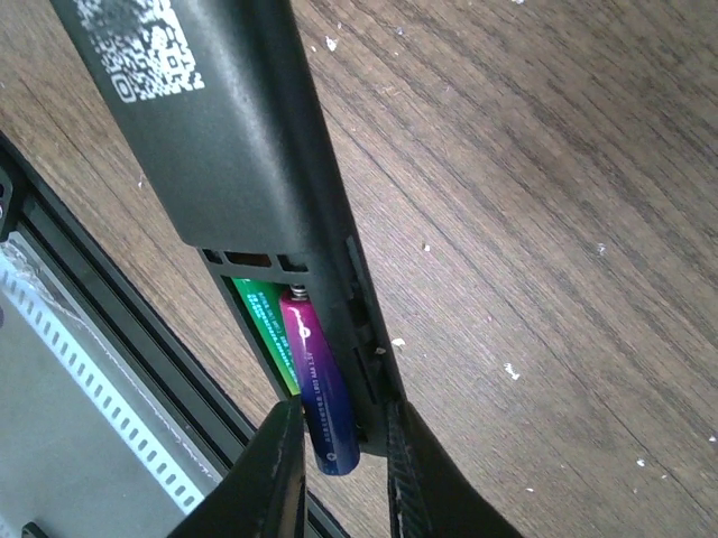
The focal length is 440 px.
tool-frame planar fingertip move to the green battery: 20 millimetres left, 31 millimetres up
